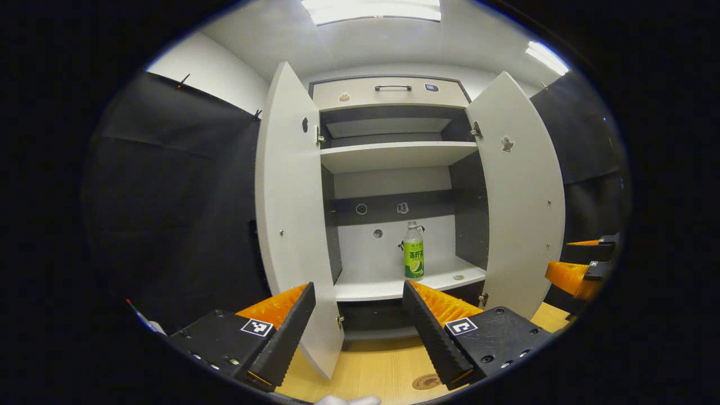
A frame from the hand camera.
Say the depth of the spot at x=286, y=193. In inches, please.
9.1 in
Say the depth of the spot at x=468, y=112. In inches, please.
16.2 in
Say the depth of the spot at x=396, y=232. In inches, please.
27.2 in
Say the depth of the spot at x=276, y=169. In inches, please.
8.1 in
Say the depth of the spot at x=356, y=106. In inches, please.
17.0 in
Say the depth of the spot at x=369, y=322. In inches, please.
20.7 in
